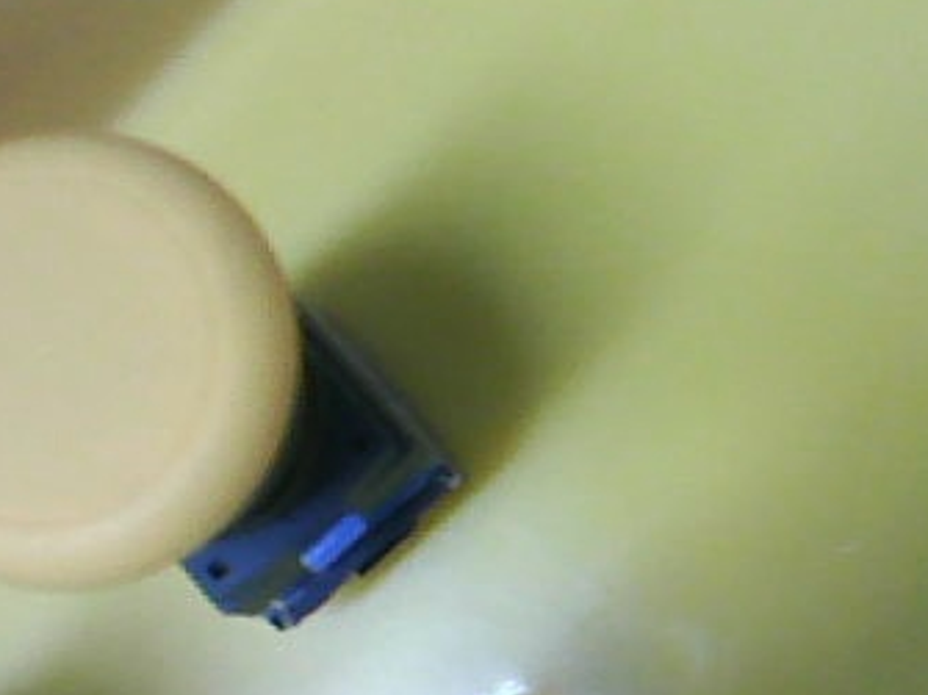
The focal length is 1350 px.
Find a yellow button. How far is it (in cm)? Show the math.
Pixel: (73, 330)
Endpoints: (70, 137), (70, 585)
Apparent size = 585 - 137 = 448 px
Real size: about 3.9 cm
Depth = focal length * real size / apparent size = 1350 * 3.9 / 448 = 11.8 cm
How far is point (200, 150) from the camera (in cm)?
20.2
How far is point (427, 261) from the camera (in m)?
0.198
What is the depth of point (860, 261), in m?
0.191
